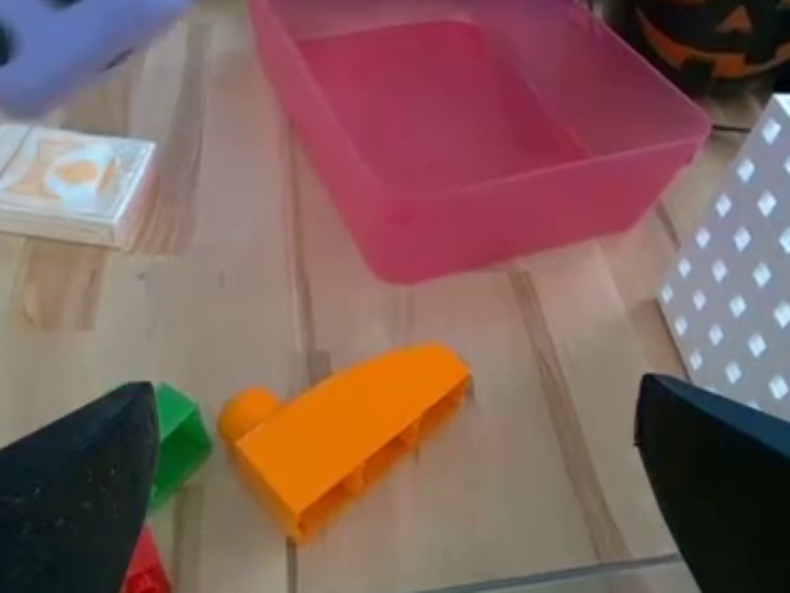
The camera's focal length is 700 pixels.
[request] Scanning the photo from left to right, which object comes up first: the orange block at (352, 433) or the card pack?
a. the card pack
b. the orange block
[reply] a
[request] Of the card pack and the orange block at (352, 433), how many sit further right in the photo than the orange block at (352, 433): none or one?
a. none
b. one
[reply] a
